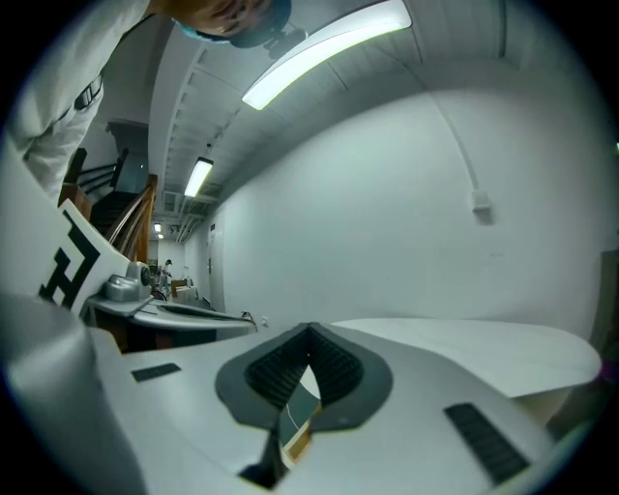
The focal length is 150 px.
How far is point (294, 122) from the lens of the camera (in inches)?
52.61

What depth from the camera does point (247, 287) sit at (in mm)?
1672

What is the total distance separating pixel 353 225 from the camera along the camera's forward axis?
0.900 m

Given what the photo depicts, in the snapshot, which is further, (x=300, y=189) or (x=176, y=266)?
(x=176, y=266)

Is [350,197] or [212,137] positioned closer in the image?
[350,197]

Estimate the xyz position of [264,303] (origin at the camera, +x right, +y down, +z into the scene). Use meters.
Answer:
(-0.488, 0.579, 1.442)

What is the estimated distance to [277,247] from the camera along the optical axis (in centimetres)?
134.5

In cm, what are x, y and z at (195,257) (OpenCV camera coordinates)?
(-356.7, 29.9, 383.9)

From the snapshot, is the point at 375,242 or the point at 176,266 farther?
the point at 176,266

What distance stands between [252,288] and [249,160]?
182.0 centimetres

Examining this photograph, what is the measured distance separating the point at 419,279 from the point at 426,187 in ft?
1.648

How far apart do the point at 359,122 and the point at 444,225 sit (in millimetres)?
947

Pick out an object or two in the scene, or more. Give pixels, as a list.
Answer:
- drawer (296, 440)

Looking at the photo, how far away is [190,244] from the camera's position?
4666 millimetres

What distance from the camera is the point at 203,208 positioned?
3163 millimetres

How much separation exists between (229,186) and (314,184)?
6.526 ft

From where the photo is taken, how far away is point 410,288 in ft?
2.221

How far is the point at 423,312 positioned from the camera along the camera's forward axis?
62.3 cm
